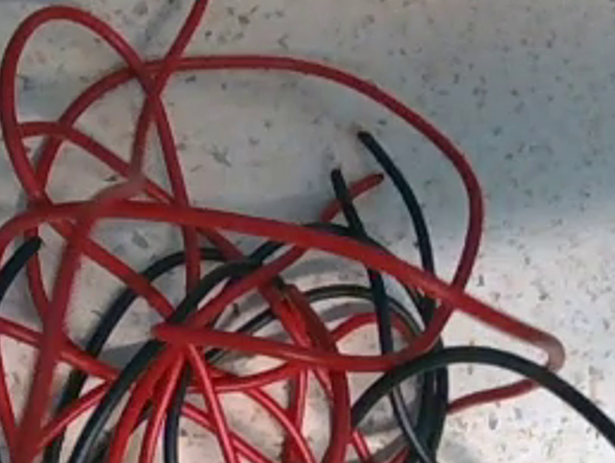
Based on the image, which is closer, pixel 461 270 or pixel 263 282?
pixel 263 282

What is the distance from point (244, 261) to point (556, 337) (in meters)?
0.12

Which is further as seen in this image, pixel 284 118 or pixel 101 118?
pixel 284 118

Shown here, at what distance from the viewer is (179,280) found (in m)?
0.22

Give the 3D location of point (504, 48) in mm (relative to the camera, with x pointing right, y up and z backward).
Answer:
(59, 55, -292)

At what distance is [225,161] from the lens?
23.2cm

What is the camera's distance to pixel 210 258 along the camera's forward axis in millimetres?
221

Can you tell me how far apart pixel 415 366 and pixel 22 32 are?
0.12 metres

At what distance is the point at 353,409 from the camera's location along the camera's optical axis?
227 mm

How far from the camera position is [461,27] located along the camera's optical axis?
284 mm

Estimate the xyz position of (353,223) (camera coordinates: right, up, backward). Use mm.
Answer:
(11, 2, -245)

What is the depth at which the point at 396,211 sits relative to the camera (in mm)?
259

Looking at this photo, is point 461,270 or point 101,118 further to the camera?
point 461,270

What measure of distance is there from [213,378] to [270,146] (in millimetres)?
65

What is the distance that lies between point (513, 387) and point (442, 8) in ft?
0.37

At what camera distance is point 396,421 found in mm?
244

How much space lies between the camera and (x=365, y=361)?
21.9 cm

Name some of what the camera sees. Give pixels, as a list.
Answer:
- cables [210, 356]
